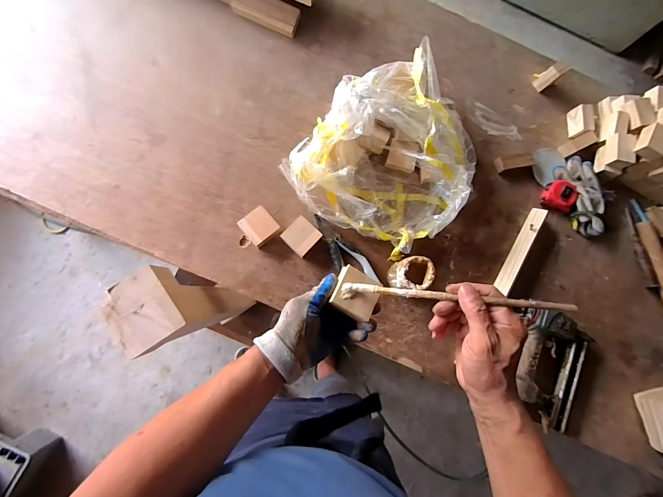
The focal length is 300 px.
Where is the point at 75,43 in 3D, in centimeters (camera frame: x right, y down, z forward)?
(-55.1, -44.2, 65.0)

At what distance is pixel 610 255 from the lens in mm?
685

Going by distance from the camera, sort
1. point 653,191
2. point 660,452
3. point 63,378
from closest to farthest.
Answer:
point 660,452
point 653,191
point 63,378

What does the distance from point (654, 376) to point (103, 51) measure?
4.478 ft

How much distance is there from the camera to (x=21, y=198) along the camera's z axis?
58.3cm

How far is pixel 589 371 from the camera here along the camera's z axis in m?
0.630

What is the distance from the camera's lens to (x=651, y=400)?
0.592 m

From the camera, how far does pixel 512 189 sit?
697 millimetres

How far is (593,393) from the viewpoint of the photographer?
0.626 metres

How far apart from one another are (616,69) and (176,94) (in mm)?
2017

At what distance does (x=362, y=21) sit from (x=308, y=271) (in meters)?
0.599

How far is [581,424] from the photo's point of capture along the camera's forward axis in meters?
0.613

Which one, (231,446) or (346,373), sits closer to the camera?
(231,446)

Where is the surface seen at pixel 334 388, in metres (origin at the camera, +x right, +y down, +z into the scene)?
(0.007, 0.373, 0.803)

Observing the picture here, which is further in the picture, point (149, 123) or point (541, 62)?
point (541, 62)

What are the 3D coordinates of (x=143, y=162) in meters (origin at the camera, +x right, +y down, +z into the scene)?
(-0.382, -0.176, 0.614)

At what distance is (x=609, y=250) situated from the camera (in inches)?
27.04

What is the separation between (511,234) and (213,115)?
2.298ft

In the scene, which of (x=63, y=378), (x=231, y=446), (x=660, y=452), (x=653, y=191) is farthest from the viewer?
(x=63, y=378)

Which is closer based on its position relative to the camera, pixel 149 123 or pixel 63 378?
pixel 149 123

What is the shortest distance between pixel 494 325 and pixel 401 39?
2.259ft

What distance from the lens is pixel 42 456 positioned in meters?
1.091

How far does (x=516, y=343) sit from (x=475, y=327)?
1.74 inches
